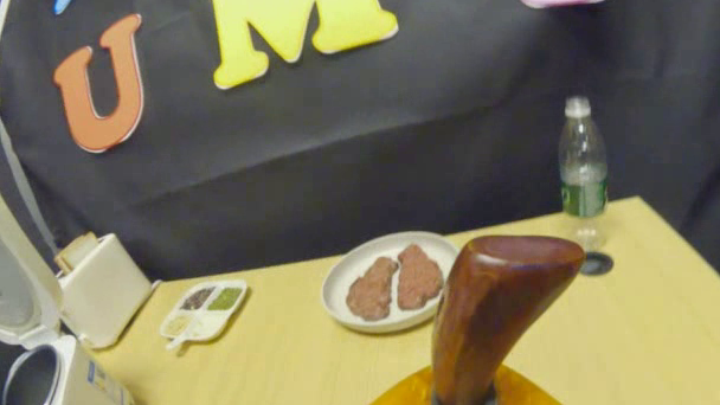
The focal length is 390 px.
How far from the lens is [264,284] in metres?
0.637

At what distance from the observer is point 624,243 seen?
0.412 m

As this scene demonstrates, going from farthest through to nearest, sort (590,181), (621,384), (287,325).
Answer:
(287,325) > (590,181) > (621,384)

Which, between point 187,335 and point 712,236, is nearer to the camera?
point 187,335

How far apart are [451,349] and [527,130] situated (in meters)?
0.601

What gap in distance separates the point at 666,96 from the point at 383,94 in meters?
0.533

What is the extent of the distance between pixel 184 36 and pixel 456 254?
700 mm

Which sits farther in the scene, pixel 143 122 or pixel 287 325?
pixel 143 122

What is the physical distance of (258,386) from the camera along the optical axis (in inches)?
15.97

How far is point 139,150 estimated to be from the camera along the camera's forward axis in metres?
0.737

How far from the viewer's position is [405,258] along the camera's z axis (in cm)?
54.2

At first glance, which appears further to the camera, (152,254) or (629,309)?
(152,254)

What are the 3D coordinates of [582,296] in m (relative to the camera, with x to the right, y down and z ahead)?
(0.243, 0.121, 0.362)

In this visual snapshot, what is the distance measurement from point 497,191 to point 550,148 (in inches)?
5.10

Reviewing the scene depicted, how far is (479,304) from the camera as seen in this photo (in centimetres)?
8.4

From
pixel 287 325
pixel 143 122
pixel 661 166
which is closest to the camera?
pixel 287 325

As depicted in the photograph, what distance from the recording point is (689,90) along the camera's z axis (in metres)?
0.500

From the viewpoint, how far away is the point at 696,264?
0.316 metres

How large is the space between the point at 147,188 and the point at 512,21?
817 mm

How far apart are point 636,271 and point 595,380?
0.597ft

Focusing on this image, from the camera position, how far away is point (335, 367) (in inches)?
15.74

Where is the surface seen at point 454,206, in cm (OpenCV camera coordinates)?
(16.9, 0.8, 67.6)

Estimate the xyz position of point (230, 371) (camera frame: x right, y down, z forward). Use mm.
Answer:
(-189, 247, 449)
